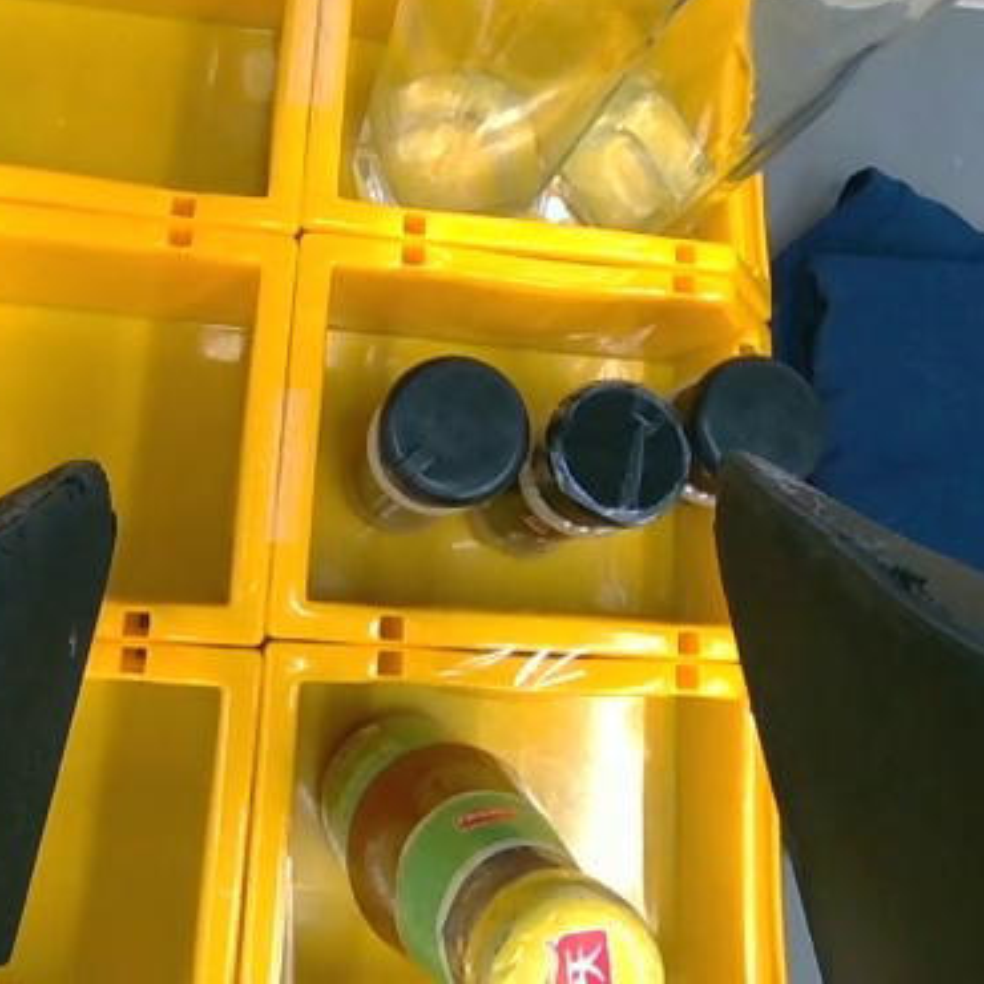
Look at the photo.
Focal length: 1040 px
[request] Sighting down the gripper, is the black cap seen at (456, 424) within 40 mm of that line? True or false?
[reply] False
[request] How much do the fingers need to go left or right to get in line with the dark bottle seen at (610, 464)? Answer in a sentence.
[reply] The lateral offset of the dark bottle seen at (610, 464) from the gripper fingertips is 55 mm to the right.
[request] from the fingertips, is the yellow-capped bottle seen at (461, 876) under 40 mm away
True or false?
[reply] False
[request] How far away along the pointing direction is the black cap seen at (456, 424) from the gripper fingertips? Answer in a sentence.
[reply] The along-axis distance from the fingertips to the black cap seen at (456, 424) works out to 82 mm.
[request] Moving forward 40 mm along where it's aimed, does the hand stay short of the dark bottle seen at (610, 464)? True or false?
[reply] True
